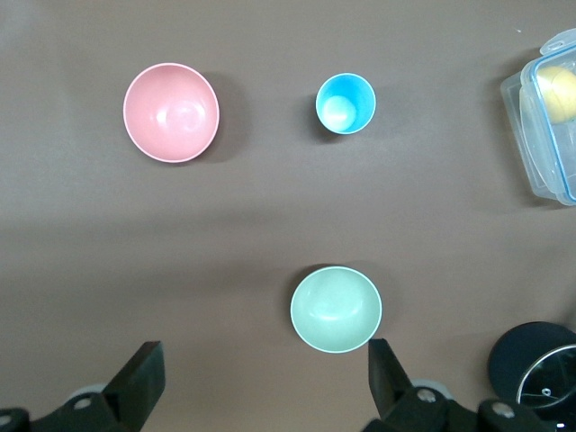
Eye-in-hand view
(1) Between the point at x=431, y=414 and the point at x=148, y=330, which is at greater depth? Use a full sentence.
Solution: Given the point at x=431, y=414 and the point at x=148, y=330, the farther one from the lens is the point at x=148, y=330.
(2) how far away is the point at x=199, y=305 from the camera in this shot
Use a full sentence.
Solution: The range from the camera to the point at x=199, y=305 is 57.5 centimeters.
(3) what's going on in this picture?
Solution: a robot gripper is over a plain greyish surface with some bowls, a cup, a clear plastic container and a dark round object on it.
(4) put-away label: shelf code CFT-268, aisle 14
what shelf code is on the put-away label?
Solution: CFT-268
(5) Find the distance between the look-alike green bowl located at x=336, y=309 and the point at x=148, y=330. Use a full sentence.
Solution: Measured point to point, the look-alike green bowl located at x=336, y=309 and the point at x=148, y=330 are 31.7 centimeters apart.
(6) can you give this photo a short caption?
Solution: colourful dishes under a robot gripper
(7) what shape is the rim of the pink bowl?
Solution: it's round.
